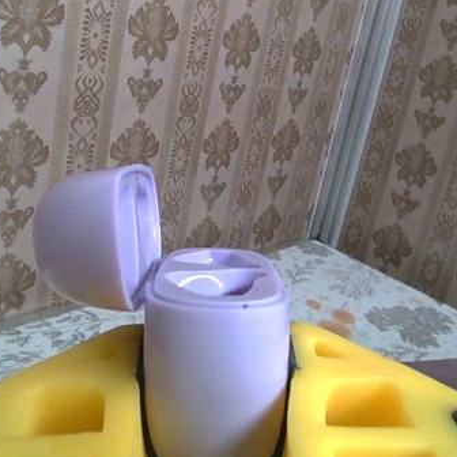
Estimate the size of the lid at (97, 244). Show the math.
Real size ≈ 2.0 cm
Edge pixels: (97, 170), (97, 306)
Size in pixels = 306 - 170 = 136 px
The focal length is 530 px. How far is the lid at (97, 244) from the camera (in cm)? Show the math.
Depth = focal length × real size / size in pixels = 530 × 2.0 / 136 = 7.8 cm
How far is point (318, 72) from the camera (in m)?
0.799
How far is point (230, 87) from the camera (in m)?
0.674
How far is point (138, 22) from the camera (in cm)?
54.7
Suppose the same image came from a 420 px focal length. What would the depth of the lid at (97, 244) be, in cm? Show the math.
Depth = focal length × real size / size in pixels = 420 × 2.0 / 136 = 6.2 cm
